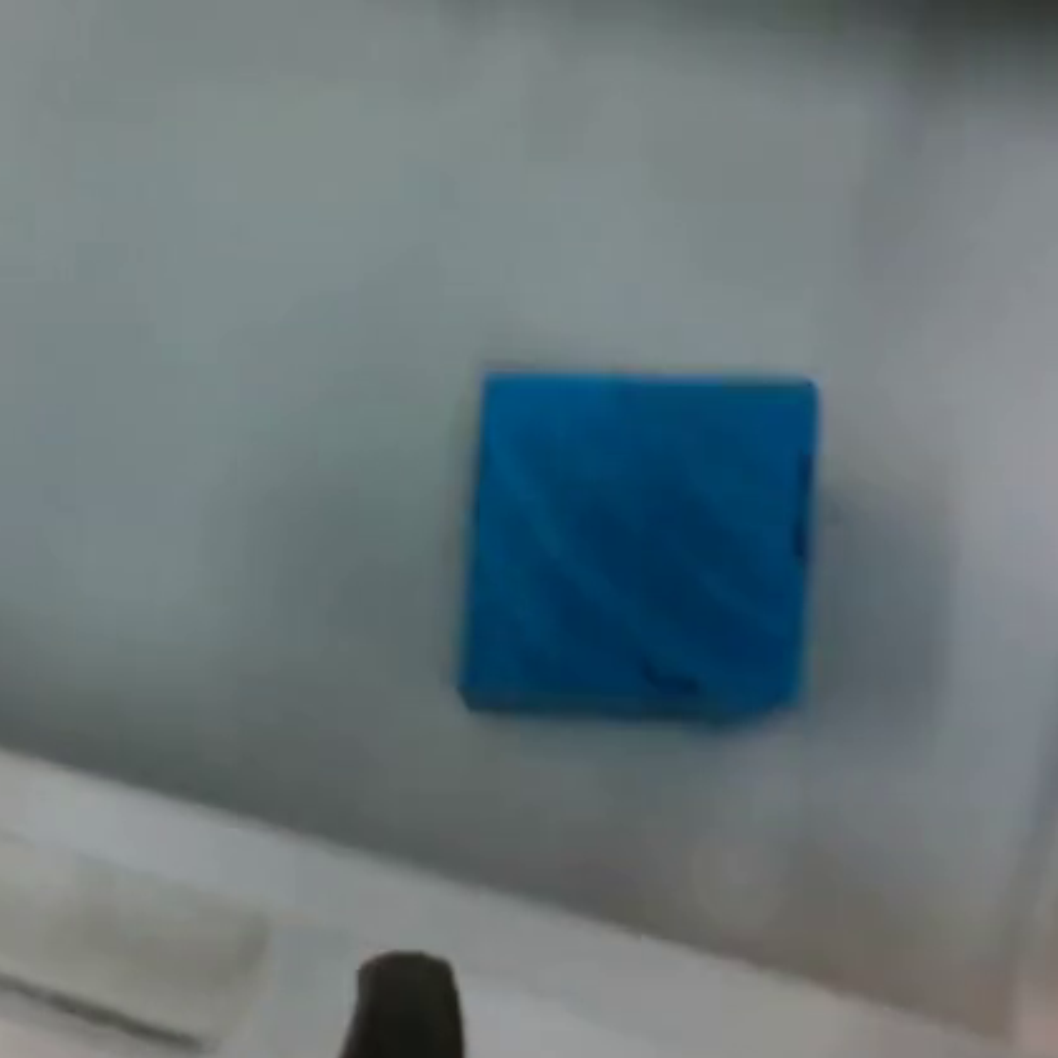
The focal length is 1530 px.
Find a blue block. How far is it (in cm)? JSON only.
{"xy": [640, 523], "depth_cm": 23.1}
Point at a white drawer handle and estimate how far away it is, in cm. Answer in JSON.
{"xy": [29, 998], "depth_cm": 27.9}
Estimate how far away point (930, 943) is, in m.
0.269
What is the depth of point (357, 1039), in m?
0.102
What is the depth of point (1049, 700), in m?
0.280
